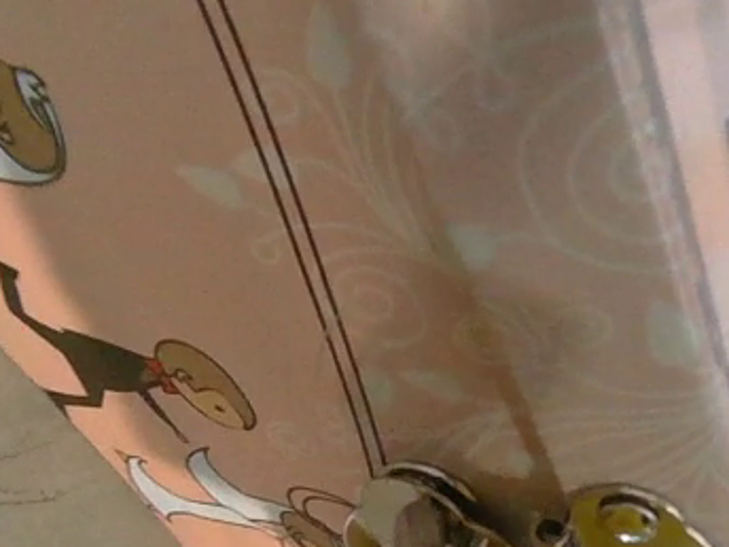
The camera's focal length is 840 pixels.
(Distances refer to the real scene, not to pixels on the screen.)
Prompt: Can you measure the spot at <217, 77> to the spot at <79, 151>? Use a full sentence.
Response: As the crow flies, the spot at <217, 77> to the spot at <79, 151> is 1.8 centimetres.

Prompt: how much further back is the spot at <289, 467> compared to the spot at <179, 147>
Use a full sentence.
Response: In this image, the spot at <289, 467> is behind the spot at <179, 147> by roughly 2.4 centimetres.

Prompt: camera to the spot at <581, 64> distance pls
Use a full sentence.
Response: Along the camera's viewing axis, the spot at <581, 64> is 5.2 centimetres out.

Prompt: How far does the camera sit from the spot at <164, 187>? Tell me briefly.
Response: The spot at <164, 187> sits 7.4 centimetres from the camera.

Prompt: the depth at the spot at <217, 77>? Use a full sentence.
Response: The spot at <217, 77> lies at roughly 6.4 centimetres from the camera.

